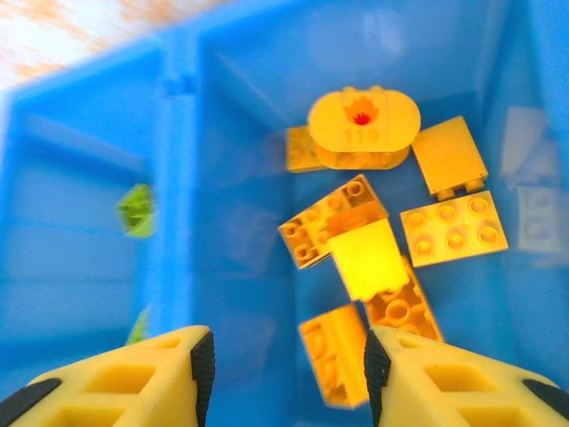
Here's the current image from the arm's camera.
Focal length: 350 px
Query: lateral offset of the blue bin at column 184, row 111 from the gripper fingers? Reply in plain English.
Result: Seen from the wrist camera, the blue bin at column 184, row 111 is offset from the fingertips by 4.9 centimeters to the left.
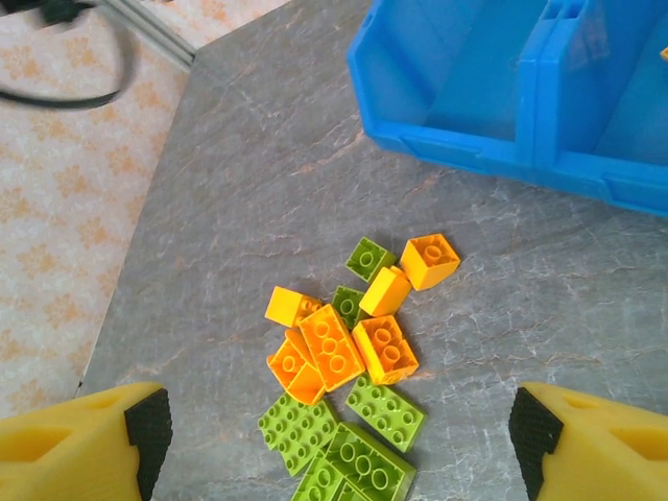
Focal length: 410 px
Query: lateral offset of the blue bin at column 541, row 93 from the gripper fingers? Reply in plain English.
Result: Seen from the wrist camera, the blue bin at column 541, row 93 is offset from the fingertips by 11.3 centimeters to the right.
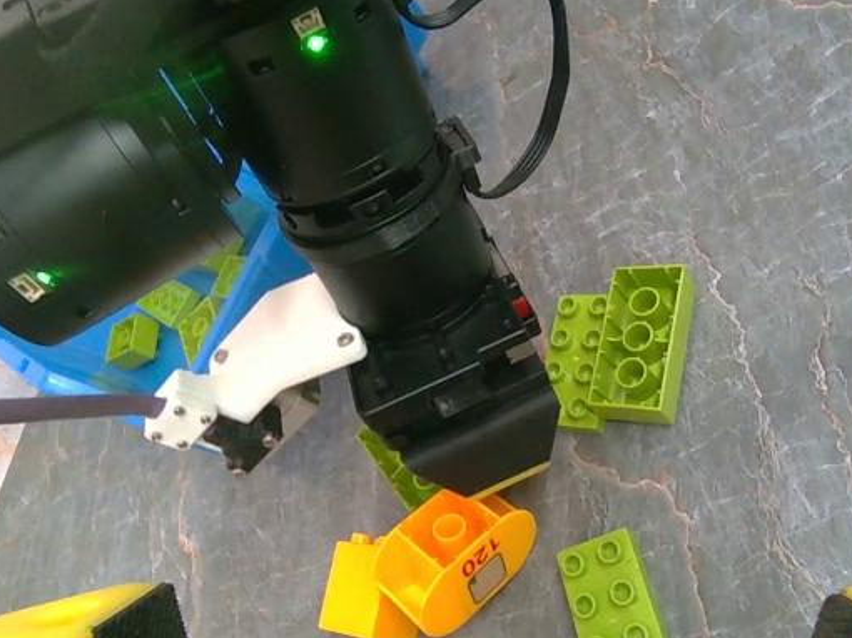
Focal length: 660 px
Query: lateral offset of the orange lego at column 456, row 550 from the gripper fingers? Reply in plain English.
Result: Seen from the wrist camera, the orange lego at column 456, row 550 is offset from the fingertips by 1.7 centimeters to the left.
